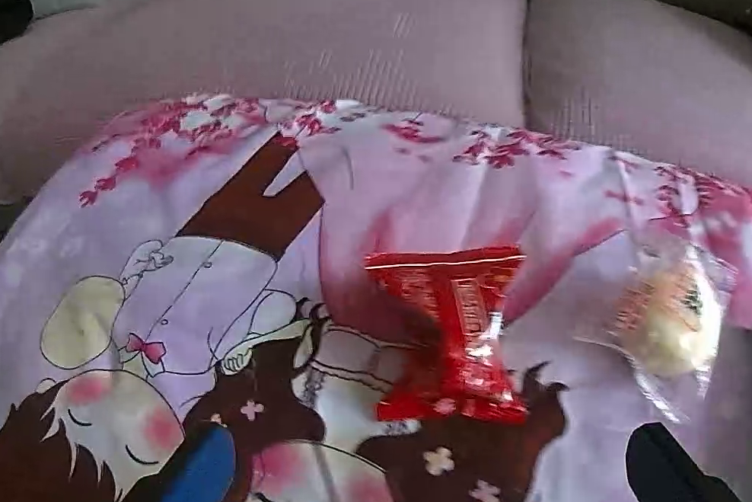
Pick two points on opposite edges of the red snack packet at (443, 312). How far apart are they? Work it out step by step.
Actual span ≈ 7.6 cm
Endpoints: (443, 254), (443, 417)
Apparent span = 417 − 254 = 163 px
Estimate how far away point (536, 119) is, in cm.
44.0
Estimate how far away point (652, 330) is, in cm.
20.6
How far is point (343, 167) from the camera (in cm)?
30.9
